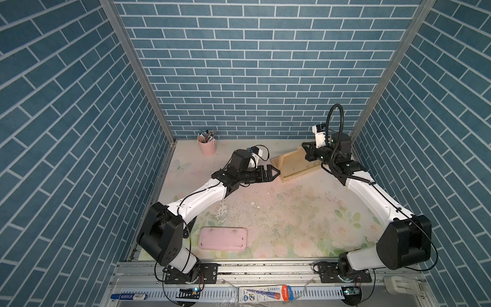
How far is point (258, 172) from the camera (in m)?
0.73
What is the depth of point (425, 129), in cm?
73.3
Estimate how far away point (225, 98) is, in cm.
103.9
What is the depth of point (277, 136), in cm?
125.8
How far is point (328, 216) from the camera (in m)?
0.92
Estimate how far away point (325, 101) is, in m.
1.05
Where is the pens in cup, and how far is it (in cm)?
(203, 137), 110.2 cm
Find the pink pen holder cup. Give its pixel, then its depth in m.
(208, 149), 1.113 m
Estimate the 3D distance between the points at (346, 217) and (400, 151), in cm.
38.9
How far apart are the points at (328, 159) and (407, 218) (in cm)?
29.2
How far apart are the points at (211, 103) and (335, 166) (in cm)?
75.5
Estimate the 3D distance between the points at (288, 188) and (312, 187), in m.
0.13
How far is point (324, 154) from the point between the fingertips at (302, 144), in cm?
14.3
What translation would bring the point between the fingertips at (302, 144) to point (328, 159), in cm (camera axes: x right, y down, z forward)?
6.1, 6.5, -14.4
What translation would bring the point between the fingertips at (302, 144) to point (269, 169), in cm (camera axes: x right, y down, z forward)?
-15.3, 10.5, -11.8
